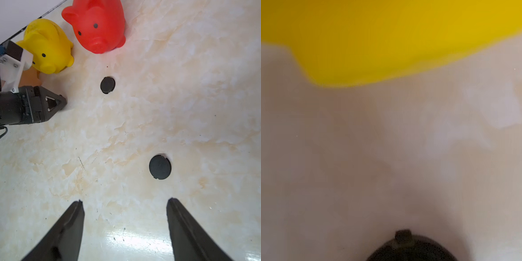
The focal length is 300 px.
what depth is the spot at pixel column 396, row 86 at About 0.098 m from the camera.
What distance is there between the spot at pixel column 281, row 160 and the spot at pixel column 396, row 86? It comes to 0.043 m.
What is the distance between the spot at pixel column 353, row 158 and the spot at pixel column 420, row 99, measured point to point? They're about 0.029 m apart.
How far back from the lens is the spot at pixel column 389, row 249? 0.096 m from the camera.
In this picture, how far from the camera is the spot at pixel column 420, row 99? I'd estimate 0.098 m.
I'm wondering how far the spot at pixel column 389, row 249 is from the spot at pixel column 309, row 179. 0.033 m or so.
